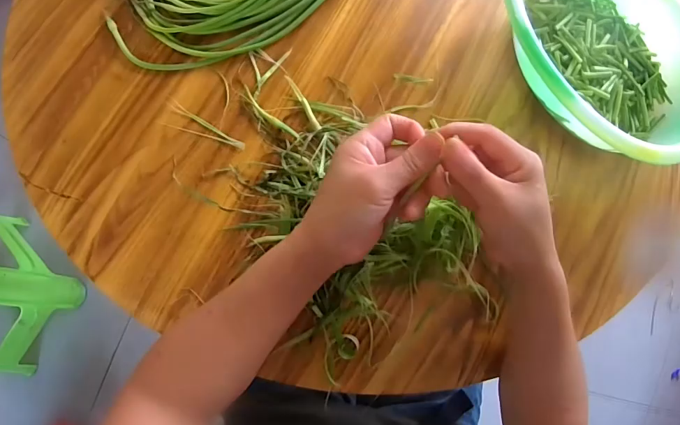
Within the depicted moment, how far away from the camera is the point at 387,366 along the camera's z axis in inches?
14.17

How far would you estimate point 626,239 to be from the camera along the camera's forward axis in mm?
395

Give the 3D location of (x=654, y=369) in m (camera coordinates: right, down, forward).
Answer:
(1.049, 0.546, 1.070)

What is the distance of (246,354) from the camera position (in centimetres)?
30.7

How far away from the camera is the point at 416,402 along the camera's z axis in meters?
0.513

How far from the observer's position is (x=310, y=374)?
35.8cm

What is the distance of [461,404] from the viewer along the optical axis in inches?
20.40

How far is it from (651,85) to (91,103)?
26.27 inches

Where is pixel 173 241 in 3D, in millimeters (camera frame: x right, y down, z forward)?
(-156, 29, 383)

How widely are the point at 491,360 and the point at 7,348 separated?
109.0 centimetres

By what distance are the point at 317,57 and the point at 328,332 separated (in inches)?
10.59

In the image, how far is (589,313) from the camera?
14.78 inches

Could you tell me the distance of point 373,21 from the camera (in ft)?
1.411

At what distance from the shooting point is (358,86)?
1.350ft

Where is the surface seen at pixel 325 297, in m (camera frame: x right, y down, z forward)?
(-0.012, 0.073, 0.364)
